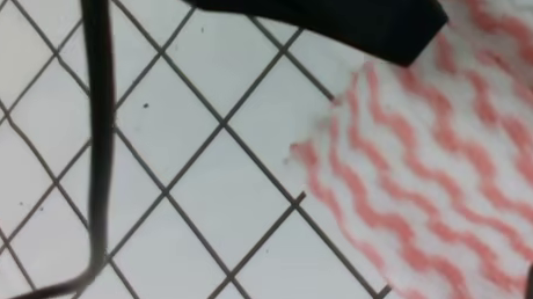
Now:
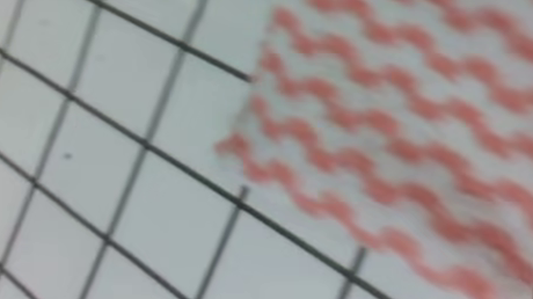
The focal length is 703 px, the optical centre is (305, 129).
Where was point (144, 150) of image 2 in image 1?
[220, 126]
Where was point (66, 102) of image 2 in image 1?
[157, 57]
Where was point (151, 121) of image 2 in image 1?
[235, 104]
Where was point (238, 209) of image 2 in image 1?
[292, 208]
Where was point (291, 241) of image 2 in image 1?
[333, 252]
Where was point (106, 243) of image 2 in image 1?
[163, 195]
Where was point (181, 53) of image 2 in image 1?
[279, 55]
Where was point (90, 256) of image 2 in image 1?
[147, 201]
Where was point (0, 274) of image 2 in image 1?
[57, 187]
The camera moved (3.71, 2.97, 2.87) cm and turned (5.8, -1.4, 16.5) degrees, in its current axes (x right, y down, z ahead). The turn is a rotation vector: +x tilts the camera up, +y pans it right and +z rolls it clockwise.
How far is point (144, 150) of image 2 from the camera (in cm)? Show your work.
Same point in image 1: (220, 126)
Lens distortion: small
With the camera's turn undone = (220, 126) rotated by (-5.8, 1.4, -16.5) degrees = (250, 218)
Shift in x = 250 - 144 = 106 px
Pixels from centre = 250 - 305 = -55 px
Depth = (focal length * move right - pixels from centre * move ahead) / shift = (703 * 3.71 - (-55) * 2.87) / 106 = (2608.13 - (-157.85)) / 106 = 2765.98 / 106 = 26.1 cm
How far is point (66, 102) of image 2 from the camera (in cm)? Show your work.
Same point in image 1: (157, 57)
Lens distortion: small
With the camera's turn undone = (157, 57) rotated by (-5.8, 1.4, -16.5) degrees = (171, 170)
Shift in x = 171 - 66 = 105 px
Pixels from centre = 171 - 305 = -134 px
Depth = (focal length * move right - pixels from centre * move ahead) / shift = (703 * 3.71 - (-134) * 2.87) / 105 = (2608.13 - (-384.58)) / 105 = 2992.71 / 105 = 28.5 cm
